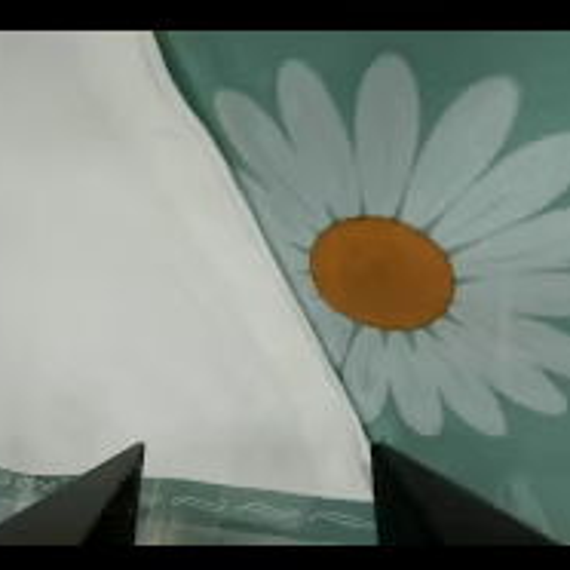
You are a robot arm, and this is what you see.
Looking at the point at x=547, y=78 and the point at x=504, y=271, what sits nearer the lens is the point at x=547, y=78.
Looking at the point at x=559, y=203 and the point at x=399, y=286, what sits nearer the lens is the point at x=559, y=203.
The estimated depth of the point at x=157, y=84 from the camera is 8 in.
The point at x=222, y=212 sits 8 in from the camera.
From where the picture was taken, the point at x=381, y=222 is about 8 in away.
Straight-line distance, the point at x=547, y=78 to the point at x=504, y=271: 2 in.
The distance from the point at x=381, y=222 to the point at x=222, y=212 is 2 in.
